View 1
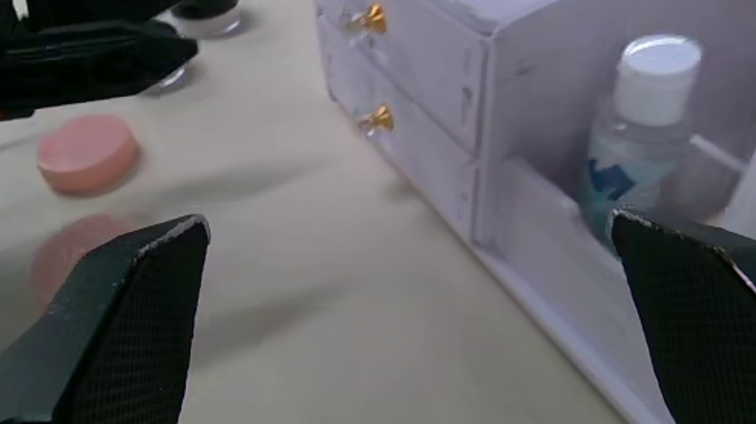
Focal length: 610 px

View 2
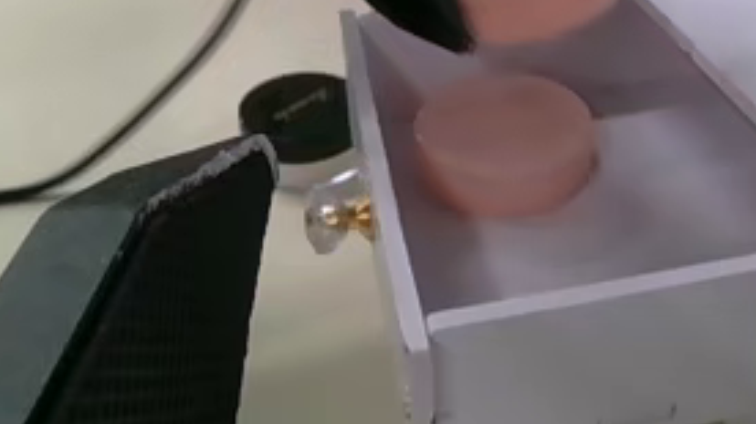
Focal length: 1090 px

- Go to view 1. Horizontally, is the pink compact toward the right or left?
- left
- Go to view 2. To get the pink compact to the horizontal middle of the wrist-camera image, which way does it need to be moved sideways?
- left
